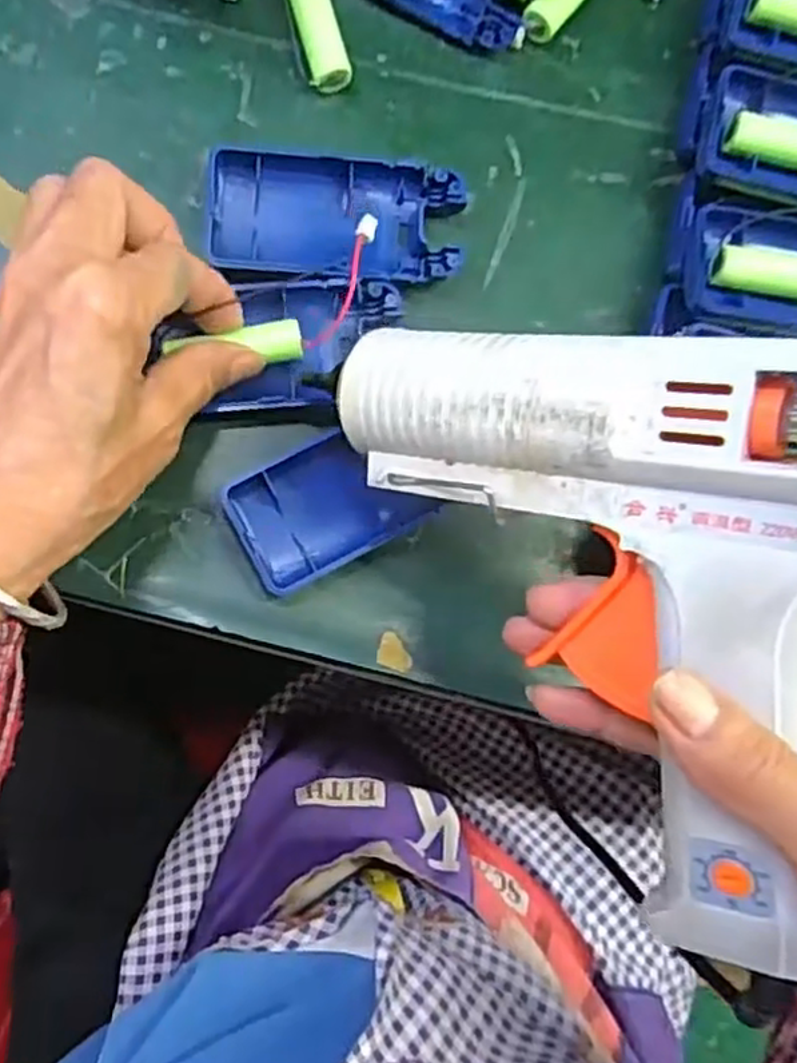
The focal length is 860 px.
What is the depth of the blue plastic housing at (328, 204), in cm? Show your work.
Endpoints: (205, 186), (465, 208)
Actual span: about 9.8 cm
Apparent span = sqrt((465 - 205)^2 + (208 - 186)^2) = 261 px
Distance = focal length * actual span / apparent span = 860 * 9.8 / 261 = 32.3 cm
